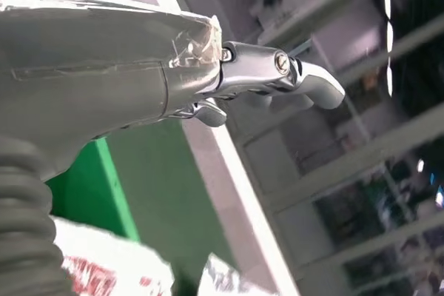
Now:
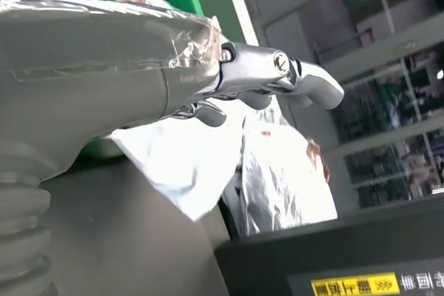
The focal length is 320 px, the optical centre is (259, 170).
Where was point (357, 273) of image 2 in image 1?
out of view
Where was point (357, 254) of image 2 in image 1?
out of view
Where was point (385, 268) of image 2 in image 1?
out of view
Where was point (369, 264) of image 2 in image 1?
out of view
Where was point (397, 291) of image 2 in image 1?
out of view
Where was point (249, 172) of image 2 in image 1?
out of view
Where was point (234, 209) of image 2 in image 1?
out of view
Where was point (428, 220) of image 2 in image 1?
out of view
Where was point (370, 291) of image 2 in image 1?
out of view
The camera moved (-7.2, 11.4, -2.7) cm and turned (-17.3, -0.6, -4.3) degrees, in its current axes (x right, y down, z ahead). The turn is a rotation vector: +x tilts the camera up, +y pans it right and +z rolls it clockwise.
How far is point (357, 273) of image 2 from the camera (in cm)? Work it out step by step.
Match in image 1: out of view, so can't triangulate
Depth: about 34.3 cm
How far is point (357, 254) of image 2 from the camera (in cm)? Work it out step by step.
Match in image 1: out of view, so can't triangulate
Depth: about 33.9 cm
